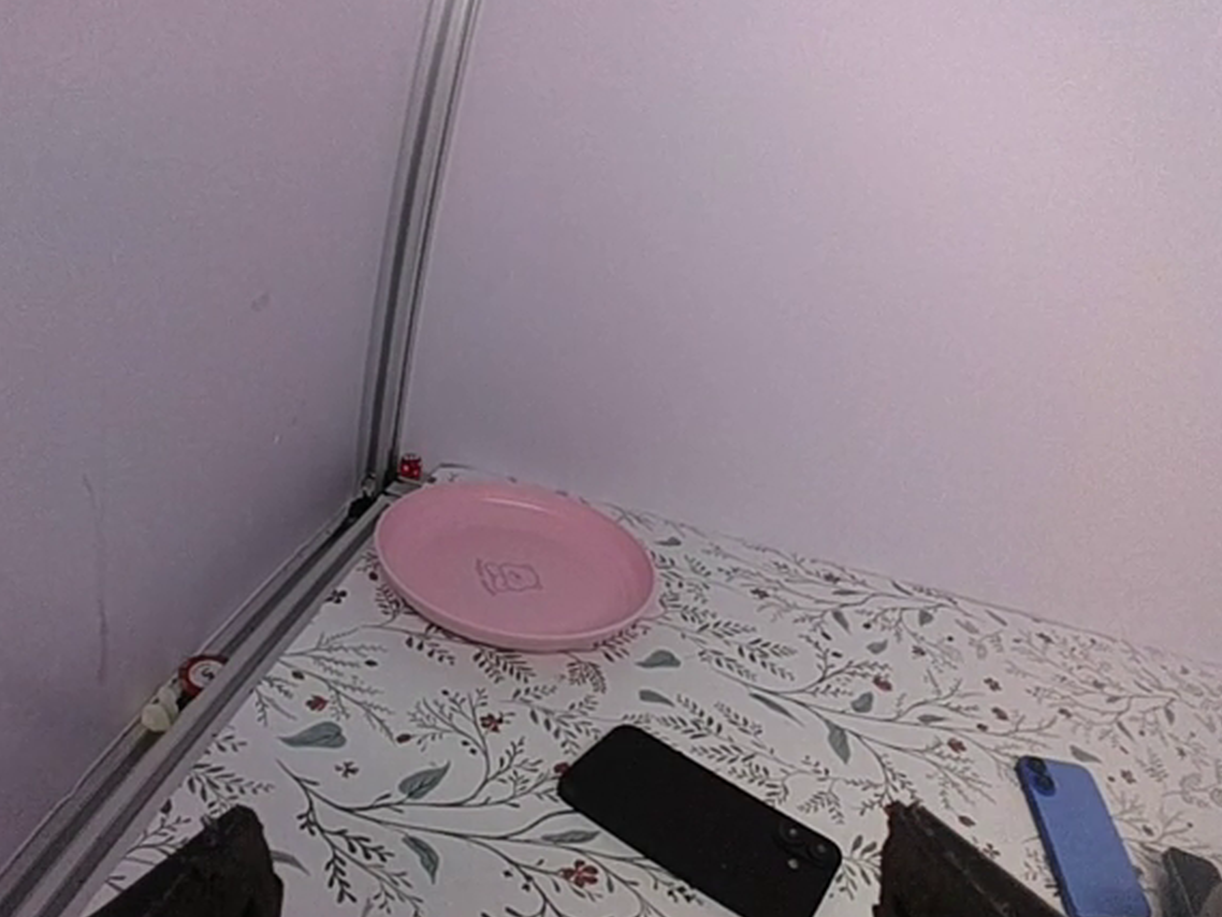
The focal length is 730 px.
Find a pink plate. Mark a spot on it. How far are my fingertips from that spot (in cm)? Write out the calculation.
Where the fingertips would meet: at (577, 858), depth ≈ 9.4 cm
Pink plate: at (518, 568), depth ≈ 52.9 cm
Ahead = object depth - fingertip depth = 52.9 - 9.4 = 43.5 cm
Right of the fingertips ≈ -4.1 cm
Down from the fingertips ≈ 0.6 cm
Total distance = √(ahead² + right² + down²) = √(43.5² + (-4.1)² + 0.6²) = 43.7 cm
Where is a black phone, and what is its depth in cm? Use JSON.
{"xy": [769, 868], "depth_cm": 32.3}
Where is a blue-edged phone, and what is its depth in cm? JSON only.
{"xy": [1100, 885], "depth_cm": 32.1}
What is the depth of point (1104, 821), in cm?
37.3
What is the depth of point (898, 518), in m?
0.62
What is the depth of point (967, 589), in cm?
64.0
